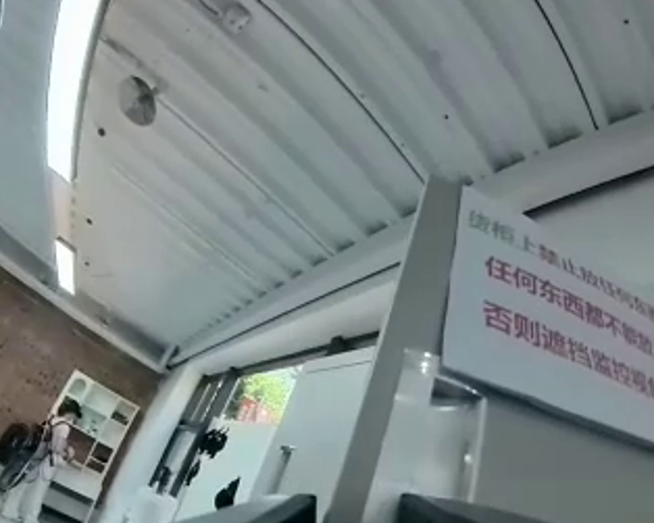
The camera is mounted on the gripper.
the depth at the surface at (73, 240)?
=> 298.8 centimetres
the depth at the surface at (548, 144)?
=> 106.6 centimetres
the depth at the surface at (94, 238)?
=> 279.6 centimetres
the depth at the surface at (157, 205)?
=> 215.2 centimetres
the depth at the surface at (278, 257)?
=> 213.0 centimetres
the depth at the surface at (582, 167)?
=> 89.6 centimetres
